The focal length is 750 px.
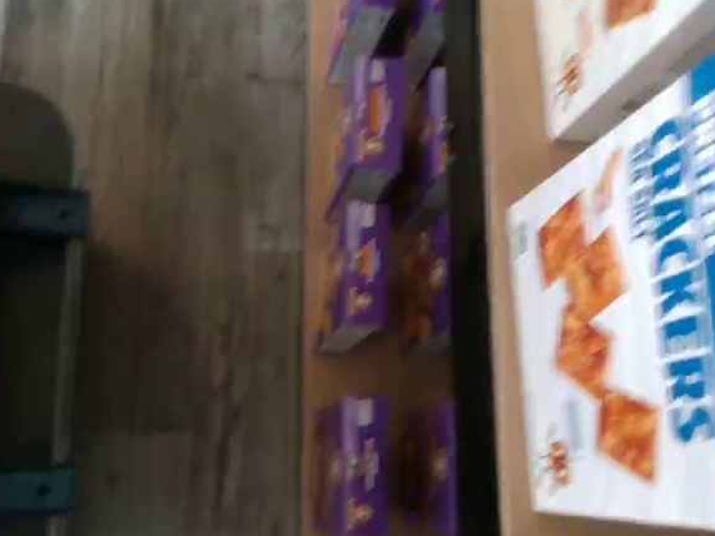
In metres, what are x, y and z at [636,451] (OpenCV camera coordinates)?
(0.096, 0.063, 0.259)

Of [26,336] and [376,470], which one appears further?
[376,470]

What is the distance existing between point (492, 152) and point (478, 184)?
0.85 inches

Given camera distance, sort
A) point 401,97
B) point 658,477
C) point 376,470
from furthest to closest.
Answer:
point 401,97 → point 376,470 → point 658,477

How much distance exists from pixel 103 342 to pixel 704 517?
2.984 ft

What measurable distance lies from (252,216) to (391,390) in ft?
1.077

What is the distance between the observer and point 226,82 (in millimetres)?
1155

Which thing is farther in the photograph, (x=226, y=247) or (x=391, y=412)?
(x=226, y=247)

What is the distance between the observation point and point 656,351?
0.248 metres

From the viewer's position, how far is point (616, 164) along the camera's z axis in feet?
0.911

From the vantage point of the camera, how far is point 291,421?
104.5 cm

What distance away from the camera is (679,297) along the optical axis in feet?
0.780

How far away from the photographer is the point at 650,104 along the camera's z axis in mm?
260

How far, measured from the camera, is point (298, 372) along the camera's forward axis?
106.5 cm

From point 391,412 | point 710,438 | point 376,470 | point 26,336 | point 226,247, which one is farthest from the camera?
point 226,247

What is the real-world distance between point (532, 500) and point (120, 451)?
76.7 centimetres

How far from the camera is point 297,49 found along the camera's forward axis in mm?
1194

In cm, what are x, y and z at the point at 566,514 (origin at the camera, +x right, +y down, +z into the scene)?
(9.4, 11.0, 33.8)

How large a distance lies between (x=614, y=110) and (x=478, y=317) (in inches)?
4.66

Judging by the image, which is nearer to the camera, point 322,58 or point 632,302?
point 632,302

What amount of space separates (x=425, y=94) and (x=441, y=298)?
0.857ft

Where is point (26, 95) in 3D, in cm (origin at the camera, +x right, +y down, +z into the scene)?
(-31.7, -16.5, 74.0)

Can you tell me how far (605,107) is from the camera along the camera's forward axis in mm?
348
